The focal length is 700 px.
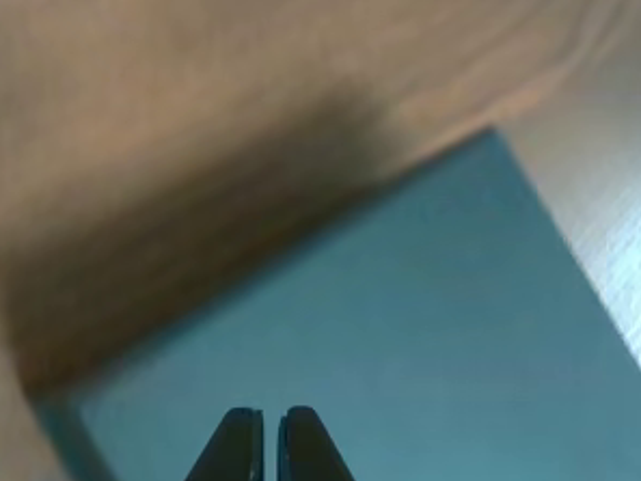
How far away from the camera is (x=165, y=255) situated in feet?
0.989

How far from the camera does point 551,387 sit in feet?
0.921

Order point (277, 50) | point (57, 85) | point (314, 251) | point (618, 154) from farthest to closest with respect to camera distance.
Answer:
point (618, 154)
point (277, 50)
point (57, 85)
point (314, 251)

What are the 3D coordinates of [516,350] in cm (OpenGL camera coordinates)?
(7.4, -4.1, -27.6)

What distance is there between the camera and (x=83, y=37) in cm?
30.2

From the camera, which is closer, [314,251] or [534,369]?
[314,251]

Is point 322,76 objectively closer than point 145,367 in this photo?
No

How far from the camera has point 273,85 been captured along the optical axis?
1.147 ft

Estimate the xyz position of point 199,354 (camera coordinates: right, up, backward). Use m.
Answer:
(-0.037, -0.034, -0.213)

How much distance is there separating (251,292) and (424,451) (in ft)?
0.266

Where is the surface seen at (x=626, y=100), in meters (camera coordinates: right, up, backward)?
(0.211, 0.098, -0.496)

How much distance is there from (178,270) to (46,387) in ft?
0.236

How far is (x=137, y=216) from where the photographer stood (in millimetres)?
299

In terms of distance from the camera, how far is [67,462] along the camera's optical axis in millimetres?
264

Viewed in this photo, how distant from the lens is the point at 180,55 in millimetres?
326

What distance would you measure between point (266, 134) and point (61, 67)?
101 millimetres

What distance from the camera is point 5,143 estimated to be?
0.905 ft

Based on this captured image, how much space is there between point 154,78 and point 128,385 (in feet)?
0.545

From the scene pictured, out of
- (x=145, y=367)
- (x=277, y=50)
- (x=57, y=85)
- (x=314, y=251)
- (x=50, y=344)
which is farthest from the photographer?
(x=277, y=50)

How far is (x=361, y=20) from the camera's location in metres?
0.389

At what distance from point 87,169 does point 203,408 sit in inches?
5.17

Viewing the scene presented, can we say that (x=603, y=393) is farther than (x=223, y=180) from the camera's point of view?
No
